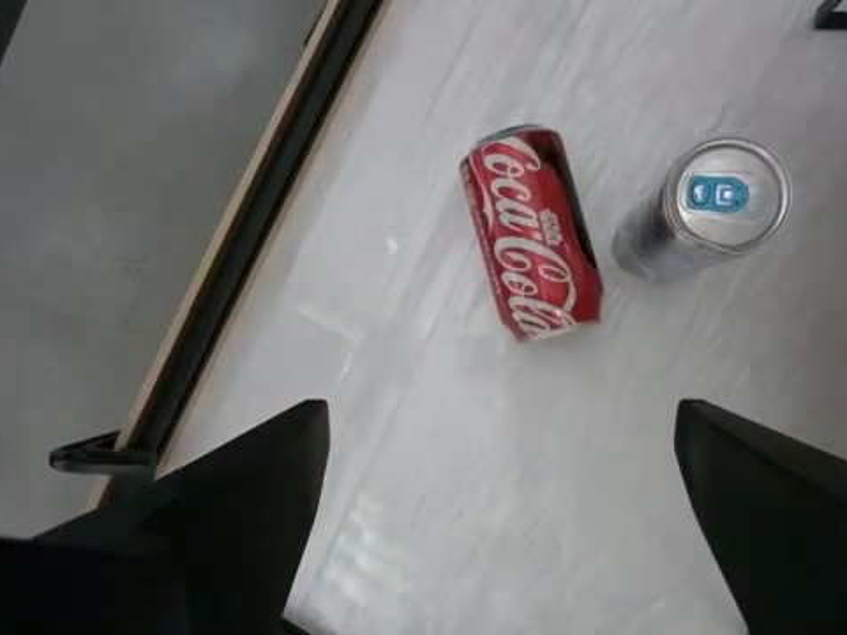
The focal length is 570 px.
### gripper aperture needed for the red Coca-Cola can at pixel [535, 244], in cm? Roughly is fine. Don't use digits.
six centimetres

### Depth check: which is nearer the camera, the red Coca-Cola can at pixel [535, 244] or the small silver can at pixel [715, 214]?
the small silver can

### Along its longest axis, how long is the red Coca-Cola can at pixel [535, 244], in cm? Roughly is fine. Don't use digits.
twelve centimetres

